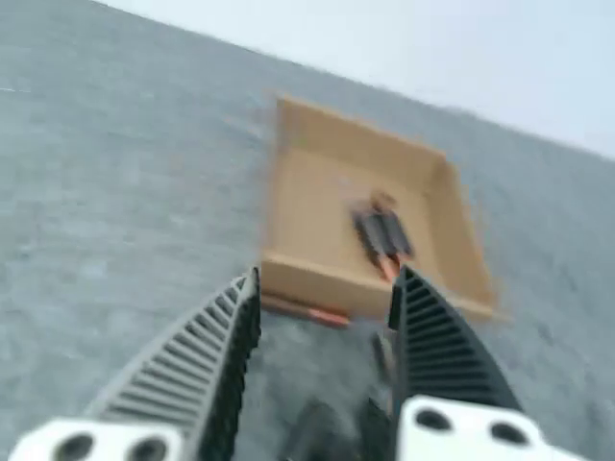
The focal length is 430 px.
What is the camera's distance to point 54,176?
27.4 centimetres

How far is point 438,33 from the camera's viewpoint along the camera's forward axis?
451 millimetres

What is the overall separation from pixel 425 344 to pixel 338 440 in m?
0.144

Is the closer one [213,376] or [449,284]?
[213,376]

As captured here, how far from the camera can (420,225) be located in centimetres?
37.1

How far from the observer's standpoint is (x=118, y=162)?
301mm

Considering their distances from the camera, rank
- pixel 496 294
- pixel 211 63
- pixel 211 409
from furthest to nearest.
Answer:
pixel 211 63 → pixel 496 294 → pixel 211 409

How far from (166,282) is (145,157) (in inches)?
4.30

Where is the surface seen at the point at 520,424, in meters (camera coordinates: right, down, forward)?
(0.037, 0.034, 0.075)

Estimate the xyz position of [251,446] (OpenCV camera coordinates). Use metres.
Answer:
(-0.027, 0.104, 0.207)

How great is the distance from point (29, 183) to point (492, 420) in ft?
0.924

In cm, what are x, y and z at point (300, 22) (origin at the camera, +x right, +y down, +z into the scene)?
(-0.7, -20.6, 43.4)

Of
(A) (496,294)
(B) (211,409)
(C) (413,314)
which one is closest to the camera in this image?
(B) (211,409)

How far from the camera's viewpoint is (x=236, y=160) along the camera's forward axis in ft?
1.136

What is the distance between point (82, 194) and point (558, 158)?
556 millimetres

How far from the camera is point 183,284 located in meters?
0.253

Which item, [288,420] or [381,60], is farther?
[381,60]

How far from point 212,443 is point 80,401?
15.2 centimetres

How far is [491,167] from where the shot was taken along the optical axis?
0.488 metres

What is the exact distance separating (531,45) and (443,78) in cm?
9.5

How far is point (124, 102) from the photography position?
1.138 feet

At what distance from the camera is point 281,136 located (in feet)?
1.150

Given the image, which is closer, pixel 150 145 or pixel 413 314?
pixel 413 314
